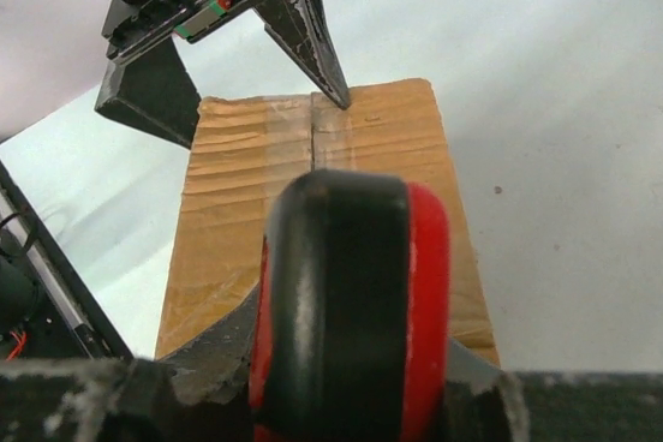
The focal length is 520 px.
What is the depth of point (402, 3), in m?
0.675
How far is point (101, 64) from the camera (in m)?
0.720
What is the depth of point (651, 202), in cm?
45.2
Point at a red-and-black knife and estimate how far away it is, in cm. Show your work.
Position in the image: (346, 302)
Endpoints: (258, 316), (448, 335)
Span in pixels = √((448 − 258)² + (335 − 316)²) = 191 px
Real span ≈ 2.5 cm
Depth = focal length × real span ÷ span in pixels = 520 × 2.5 ÷ 191 = 6.8 cm
